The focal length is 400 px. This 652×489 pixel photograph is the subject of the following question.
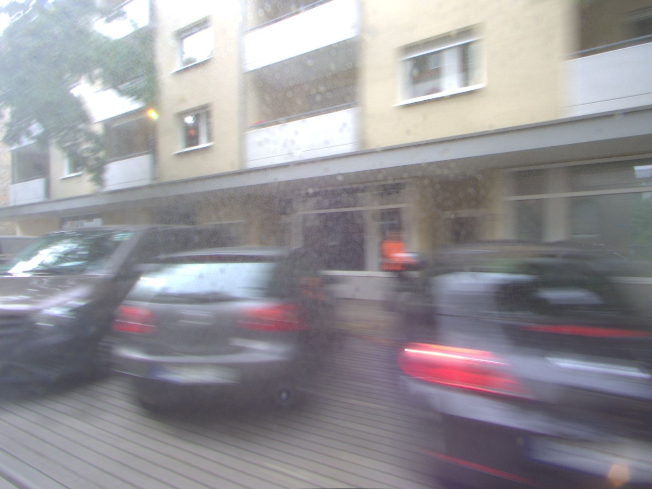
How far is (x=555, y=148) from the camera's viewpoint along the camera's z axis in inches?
268

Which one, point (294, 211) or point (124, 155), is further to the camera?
point (124, 155)

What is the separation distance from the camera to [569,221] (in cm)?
777

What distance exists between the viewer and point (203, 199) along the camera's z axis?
13.8m

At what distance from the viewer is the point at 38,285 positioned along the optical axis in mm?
4565

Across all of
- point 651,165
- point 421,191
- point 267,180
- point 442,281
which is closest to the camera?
point 442,281

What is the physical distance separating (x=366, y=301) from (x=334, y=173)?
10.6 ft

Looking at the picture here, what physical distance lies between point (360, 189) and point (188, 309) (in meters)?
8.54

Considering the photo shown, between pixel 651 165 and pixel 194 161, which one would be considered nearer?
pixel 651 165

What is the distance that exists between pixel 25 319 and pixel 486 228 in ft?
30.2

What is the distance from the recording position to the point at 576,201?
7.72 m

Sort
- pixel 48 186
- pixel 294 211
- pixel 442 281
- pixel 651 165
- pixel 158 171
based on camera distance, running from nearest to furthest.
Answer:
1. pixel 442 281
2. pixel 651 165
3. pixel 294 211
4. pixel 158 171
5. pixel 48 186

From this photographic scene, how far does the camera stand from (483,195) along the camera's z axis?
32.6 feet

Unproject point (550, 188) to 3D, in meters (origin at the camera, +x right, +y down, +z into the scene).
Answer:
(4.57, -1.08, 7.95)

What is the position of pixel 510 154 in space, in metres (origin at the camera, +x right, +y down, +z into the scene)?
(3.41, -1.60, 7.26)

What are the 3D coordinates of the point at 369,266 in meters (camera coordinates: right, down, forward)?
(1.12, 0.54, 10.13)

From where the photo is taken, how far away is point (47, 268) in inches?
200

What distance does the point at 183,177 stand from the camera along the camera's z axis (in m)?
14.3

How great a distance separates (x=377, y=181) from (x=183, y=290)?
23.1 feet

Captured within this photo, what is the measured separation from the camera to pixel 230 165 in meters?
13.0

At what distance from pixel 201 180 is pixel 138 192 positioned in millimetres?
3088

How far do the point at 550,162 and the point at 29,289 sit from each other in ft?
28.8

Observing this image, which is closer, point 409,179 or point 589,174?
point 589,174
